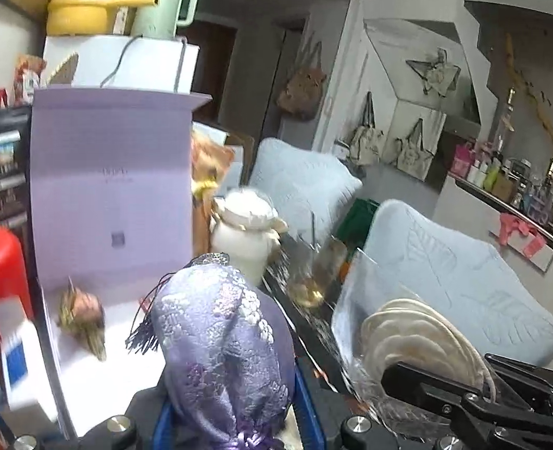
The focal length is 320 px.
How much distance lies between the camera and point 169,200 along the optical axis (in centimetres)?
42.4

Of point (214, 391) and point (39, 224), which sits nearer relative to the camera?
point (214, 391)

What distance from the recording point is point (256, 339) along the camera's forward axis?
93mm

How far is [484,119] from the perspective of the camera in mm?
1652

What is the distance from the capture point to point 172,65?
931 mm

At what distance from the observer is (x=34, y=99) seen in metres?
0.268

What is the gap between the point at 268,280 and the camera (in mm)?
578

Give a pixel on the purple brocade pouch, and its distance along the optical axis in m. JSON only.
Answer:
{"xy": [226, 350], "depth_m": 0.086}

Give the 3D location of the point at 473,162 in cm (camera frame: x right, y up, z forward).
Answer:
(114.4, 40.7, 158.9)

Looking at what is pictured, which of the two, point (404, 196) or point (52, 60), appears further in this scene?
point (404, 196)

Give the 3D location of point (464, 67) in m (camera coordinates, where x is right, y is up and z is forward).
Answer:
(1.676, 1.451, 2.226)

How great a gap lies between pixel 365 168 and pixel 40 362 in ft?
7.828

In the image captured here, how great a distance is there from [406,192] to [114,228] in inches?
92.06

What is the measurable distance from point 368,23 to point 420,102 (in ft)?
2.722

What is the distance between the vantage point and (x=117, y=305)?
39.2 cm

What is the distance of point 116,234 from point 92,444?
1.180 ft

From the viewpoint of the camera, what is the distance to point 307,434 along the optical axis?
78 mm

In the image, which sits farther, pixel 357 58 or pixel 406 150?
pixel 406 150
